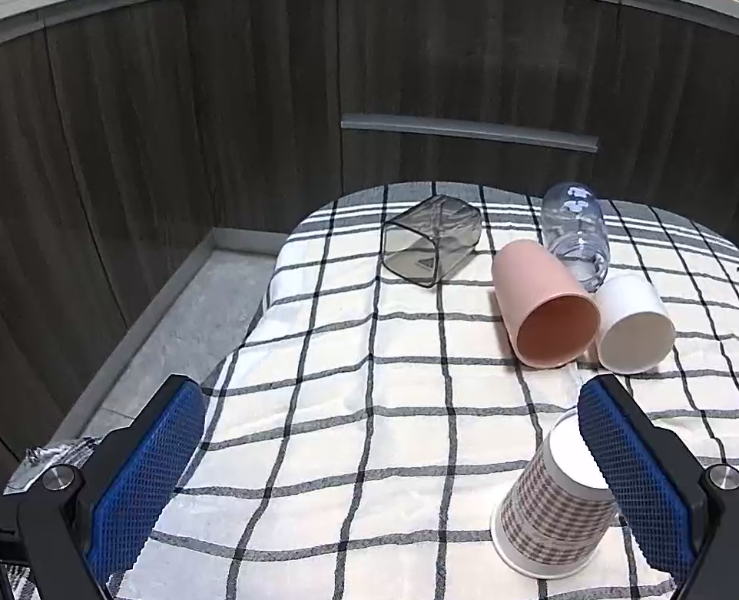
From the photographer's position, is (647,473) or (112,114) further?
(112,114)

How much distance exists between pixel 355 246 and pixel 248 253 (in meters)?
0.88

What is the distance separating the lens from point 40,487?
0.07m

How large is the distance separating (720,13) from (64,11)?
1.28 metres

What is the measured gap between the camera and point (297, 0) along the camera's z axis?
2.803 feet

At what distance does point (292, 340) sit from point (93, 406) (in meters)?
0.70

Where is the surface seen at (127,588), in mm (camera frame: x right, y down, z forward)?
(-139, 169, 209)

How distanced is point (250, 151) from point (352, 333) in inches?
33.92

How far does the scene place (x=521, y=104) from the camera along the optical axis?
918 millimetres

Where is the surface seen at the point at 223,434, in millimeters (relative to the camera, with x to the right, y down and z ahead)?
(-106, 99, 322)

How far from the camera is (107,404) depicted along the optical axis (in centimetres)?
89.4

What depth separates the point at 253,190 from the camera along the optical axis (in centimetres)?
118.4

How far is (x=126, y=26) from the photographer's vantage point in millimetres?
728

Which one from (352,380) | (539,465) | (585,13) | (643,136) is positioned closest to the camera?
(539,465)

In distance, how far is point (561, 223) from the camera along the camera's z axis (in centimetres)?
44.0

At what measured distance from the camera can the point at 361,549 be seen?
10.08 inches

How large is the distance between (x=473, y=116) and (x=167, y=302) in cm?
85.3

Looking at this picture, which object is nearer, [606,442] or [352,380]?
[606,442]

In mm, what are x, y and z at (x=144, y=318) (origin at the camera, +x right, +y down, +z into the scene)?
(-521, 53, 1013)

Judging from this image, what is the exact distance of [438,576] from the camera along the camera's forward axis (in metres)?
0.24

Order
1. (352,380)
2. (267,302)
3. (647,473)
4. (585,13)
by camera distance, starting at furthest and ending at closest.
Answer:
1. (585,13)
2. (267,302)
3. (352,380)
4. (647,473)

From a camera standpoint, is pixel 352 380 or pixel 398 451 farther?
pixel 352 380
